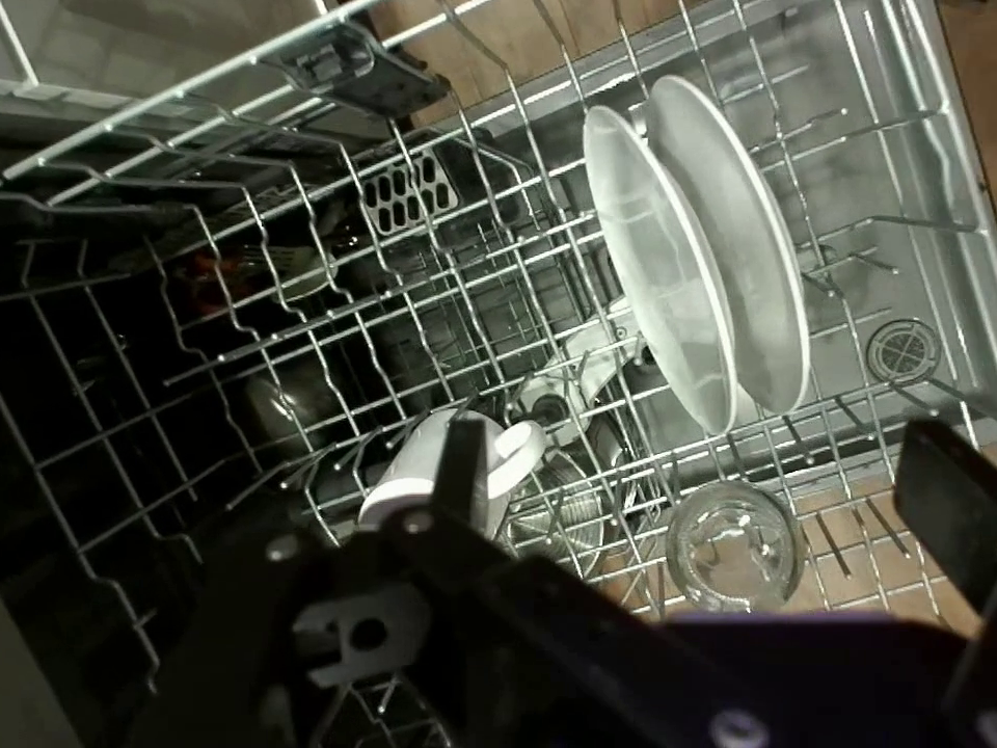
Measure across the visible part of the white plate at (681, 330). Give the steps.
True size ≈ 18.3 cm
Edge pixels: (602, 107), (729, 428)
Apparent size = sqrt((729 - 602)^2 + (428 - 107)^2) = 345 px
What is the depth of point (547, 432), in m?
0.537
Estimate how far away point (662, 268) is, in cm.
48.3
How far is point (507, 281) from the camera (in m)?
0.591
